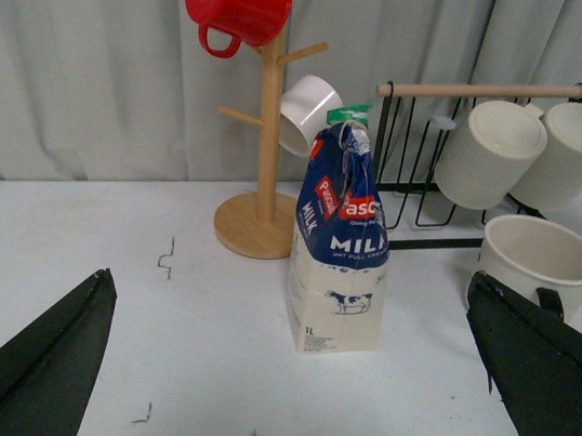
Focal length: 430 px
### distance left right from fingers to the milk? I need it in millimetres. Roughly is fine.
right 61 mm

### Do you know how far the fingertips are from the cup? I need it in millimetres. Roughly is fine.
around 431 mm

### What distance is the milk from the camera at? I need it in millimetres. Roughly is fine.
around 309 mm

